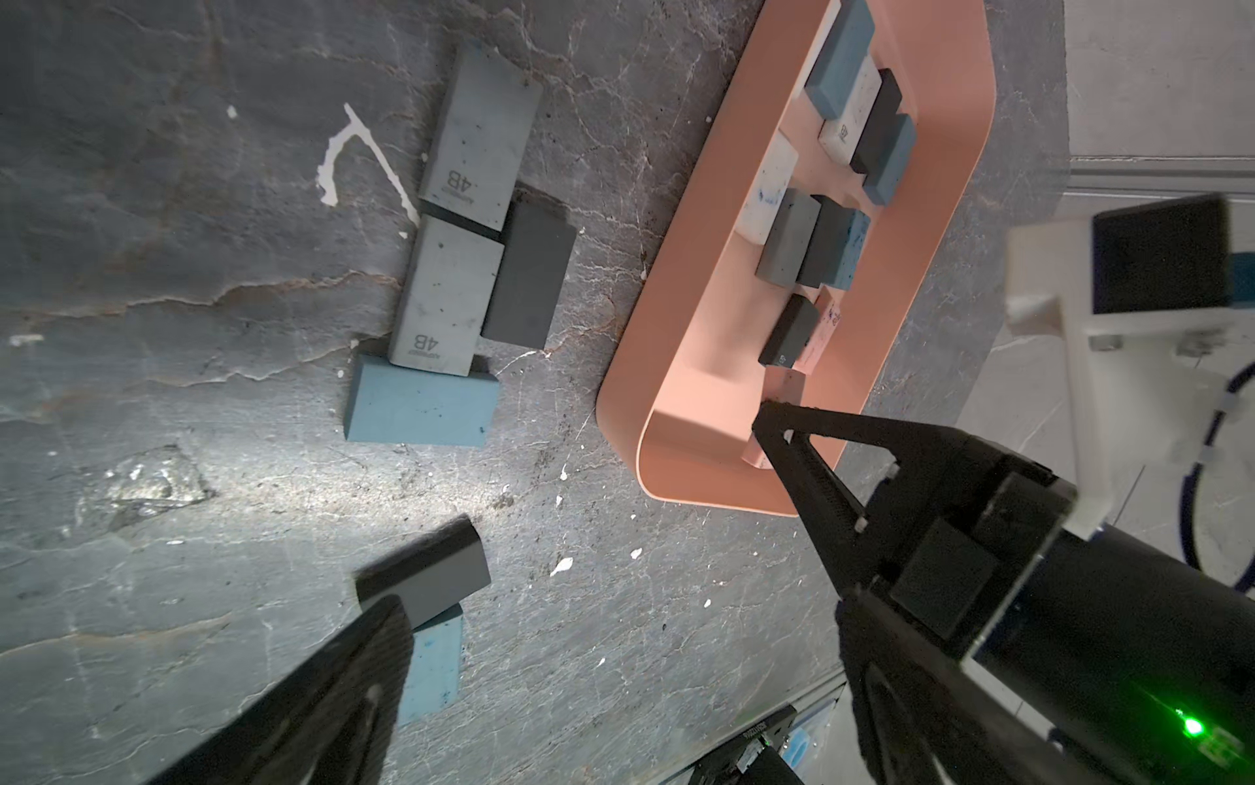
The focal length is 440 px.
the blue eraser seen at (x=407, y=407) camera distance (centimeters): 14
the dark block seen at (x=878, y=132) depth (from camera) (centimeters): 25
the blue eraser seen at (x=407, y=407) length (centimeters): 4
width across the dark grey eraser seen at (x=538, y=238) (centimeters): 2
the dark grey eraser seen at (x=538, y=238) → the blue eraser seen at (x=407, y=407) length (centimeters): 7
